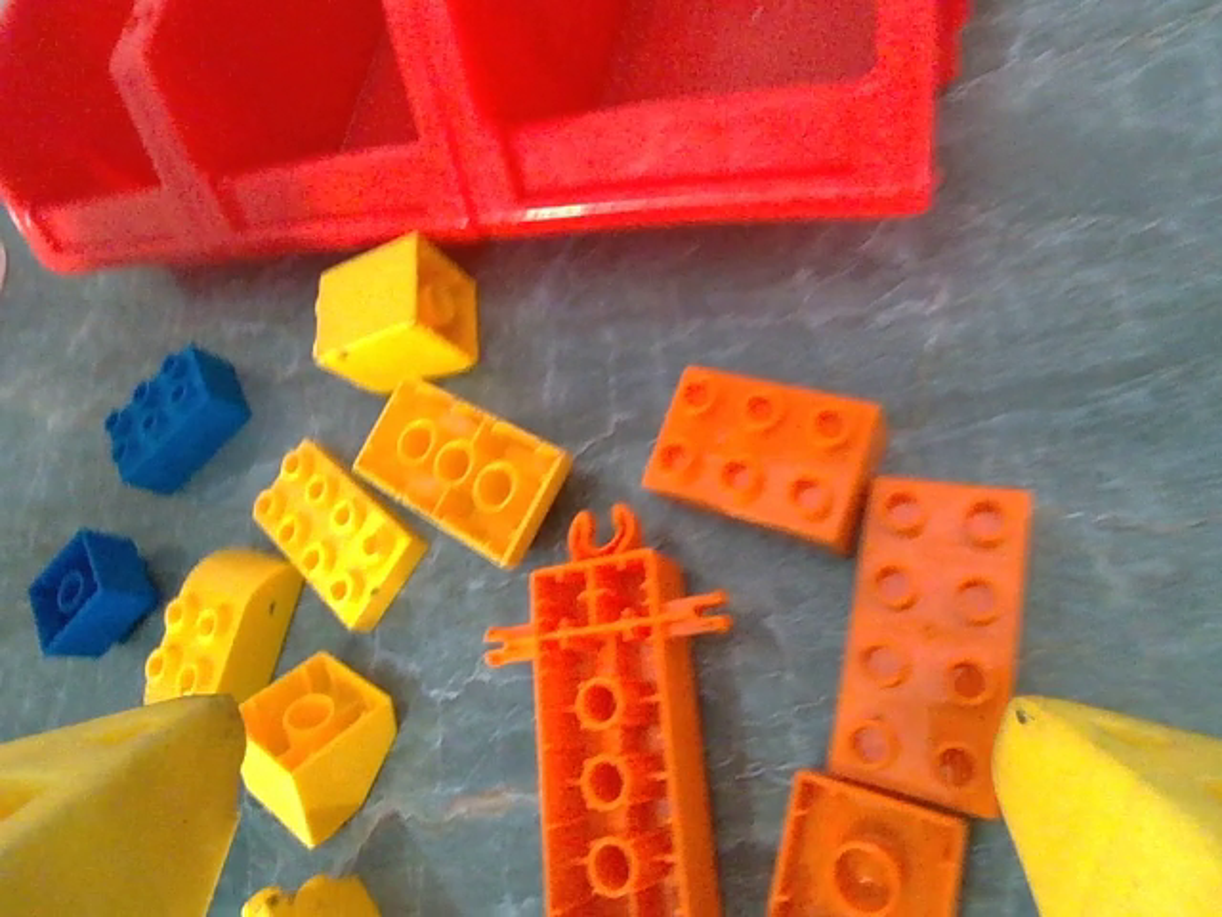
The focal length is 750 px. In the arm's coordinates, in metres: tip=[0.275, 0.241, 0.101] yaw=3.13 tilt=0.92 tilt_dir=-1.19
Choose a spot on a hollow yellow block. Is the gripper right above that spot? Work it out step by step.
Hollow yellow block: pixel (396, 306)
Spot straight below the gripper: (794, 737)
Error right in the image ≈ -0.097 m
Error up in the image ≈ 0.118 m
Image right, in the arm's axes = (cos(yaw), sin(yaw)) = (cos(3.13), sin(3.13)) = (-1.000, 0.012)
Image up, in the arm's axes = (-sin(yaw), cos(yaw)) = (-0.012, -1.000)
Move = error right * image right + error up * image up = -0.097 * (-1.000, 0.012) + 0.118 * (-0.012, -1.000) = (0.096, -0.119) m
Target = tip + move = (0.275, 0.241) + (0.096, -0.119) = (0.371, 0.122) m
Length of the move = sqrt(0.096^2 + (-0.119)^2) = 0.153 m
Lined up (within 0.02 m)? 0.153 >= 0.02, so no
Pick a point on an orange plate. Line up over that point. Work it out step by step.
Orange plate: pixel (930, 658)
Spot straight below the gripper: (794, 737)
Error right in the image ≈ 0.031 m
Error up in the image ≈ 0.014 m
Image right, in the arm's axes = (cos(yaw), sin(yaw)) = (cos(3.13), sin(3.13)) = (-1.000, 0.012)
Image up, in the arm's axes = (-sin(yaw), cos(yaw)) = (-0.012, -1.000)
Move = error right * image right + error up * image up = 0.031 * (-1.000, 0.012) + 0.014 * (-0.012, -1.000) = (-0.031, -0.014) m
Target = tip + move = (0.275, 0.241) + (-0.031, -0.014) = (0.244, 0.227) m
Length of the move = sqrt((-0.031)^2 + (-0.014)^2) = 0.034 m
Lined up before the move (within 0.02 m)? 0.034 >= 0.02, so no
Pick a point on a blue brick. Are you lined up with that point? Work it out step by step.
Blue brick: pixel (90, 593)
Spot straight below the gripper: (794, 737)
Error right in the image ≈ -0.236 m
Error up in the image ≈ 0.048 m
Image right, in the arm's axes = (cos(yaw), sin(yaw)) = (cos(3.13), sin(3.13)) = (-1.000, 0.012)
Image up, in the arm's axes = (-sin(yaw), cos(yaw)) = (-0.012, -1.000)
Move = error right * image right + error up * image up = -0.236 * (-1.000, 0.012) + 0.048 * (-0.012, -1.000) = (0.235, -0.051) m
Target = tip + move = (0.275, 0.241) + (0.235, -0.051) = (0.510, 0.190) m
Length of the move = sqrt(0.235^2 + (-0.051)^2) = 0.240 m
Lined up (within 0.02 m)? 0.240 >= 0.02, so no
